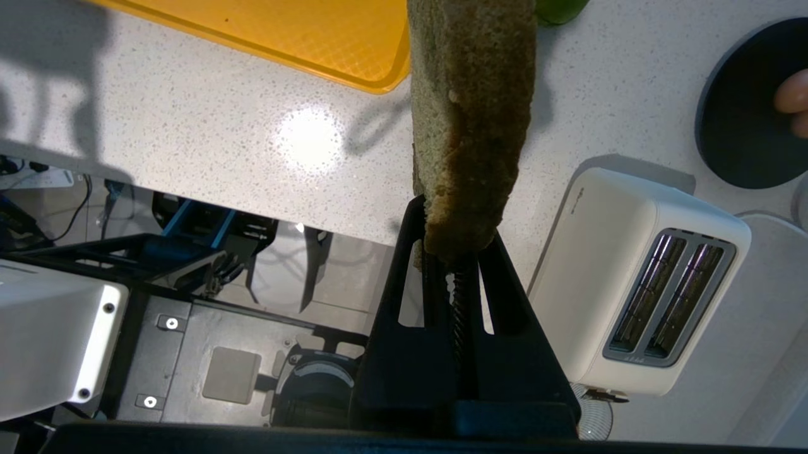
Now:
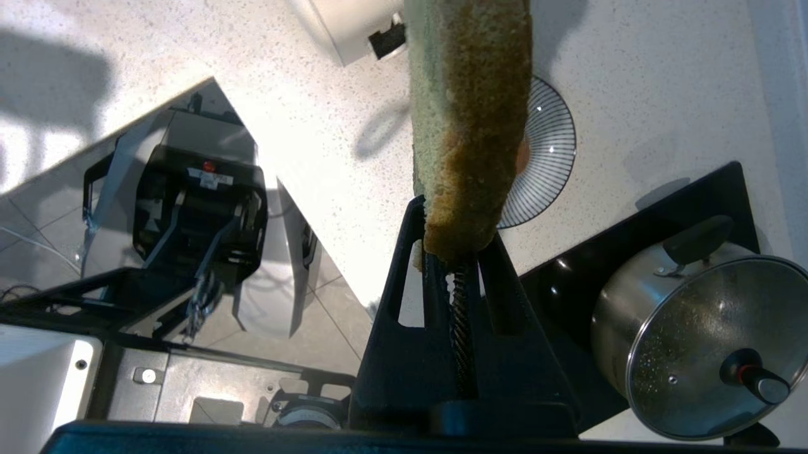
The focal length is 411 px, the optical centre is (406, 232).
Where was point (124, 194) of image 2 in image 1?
hidden
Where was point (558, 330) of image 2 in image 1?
hidden
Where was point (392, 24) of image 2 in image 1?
hidden
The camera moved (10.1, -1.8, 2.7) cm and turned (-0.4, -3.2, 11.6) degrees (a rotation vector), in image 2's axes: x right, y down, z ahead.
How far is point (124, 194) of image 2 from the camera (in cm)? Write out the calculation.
Match in image 1: hidden, so can't triangulate
Estimated depth ≈ 106.8 cm
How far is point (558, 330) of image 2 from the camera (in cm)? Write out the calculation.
Match in image 1: hidden, so can't triangulate
Estimated depth ≈ 58.9 cm
